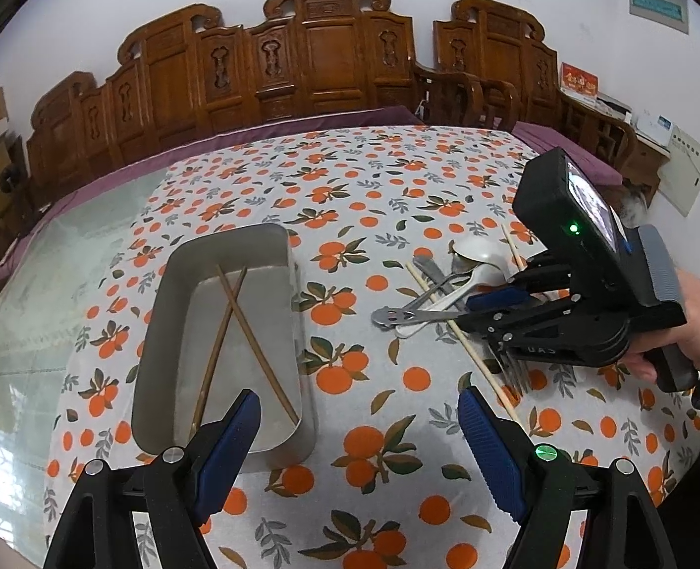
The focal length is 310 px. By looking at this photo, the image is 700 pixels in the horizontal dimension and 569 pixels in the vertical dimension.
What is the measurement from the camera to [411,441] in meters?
0.189

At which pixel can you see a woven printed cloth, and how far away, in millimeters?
(360, 183), 440 millimeters

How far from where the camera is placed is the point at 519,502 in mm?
55

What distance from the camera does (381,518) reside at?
0.153 meters

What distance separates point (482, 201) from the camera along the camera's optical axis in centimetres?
40.1

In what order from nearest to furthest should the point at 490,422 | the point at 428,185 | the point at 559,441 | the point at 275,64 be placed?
the point at 490,422 < the point at 559,441 < the point at 428,185 < the point at 275,64

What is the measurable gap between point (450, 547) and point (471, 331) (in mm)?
175

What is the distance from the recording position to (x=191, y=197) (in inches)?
18.15

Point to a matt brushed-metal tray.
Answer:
(162, 332)

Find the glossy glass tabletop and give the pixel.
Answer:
[64, 252]

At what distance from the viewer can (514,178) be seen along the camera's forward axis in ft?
1.524

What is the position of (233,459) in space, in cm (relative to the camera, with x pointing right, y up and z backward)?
(-3.9, -5.7, -8.3)

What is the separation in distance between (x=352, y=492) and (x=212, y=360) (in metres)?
0.157

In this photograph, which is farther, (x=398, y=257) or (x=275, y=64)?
(x=275, y=64)

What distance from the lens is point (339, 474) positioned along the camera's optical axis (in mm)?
176

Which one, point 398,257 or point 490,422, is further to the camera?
point 398,257

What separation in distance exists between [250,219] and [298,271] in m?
0.135

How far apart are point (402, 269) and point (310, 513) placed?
0.237 meters

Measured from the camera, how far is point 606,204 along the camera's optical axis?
0.137 metres

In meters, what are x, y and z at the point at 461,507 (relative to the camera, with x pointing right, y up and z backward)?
(0.074, -0.146, -0.152)
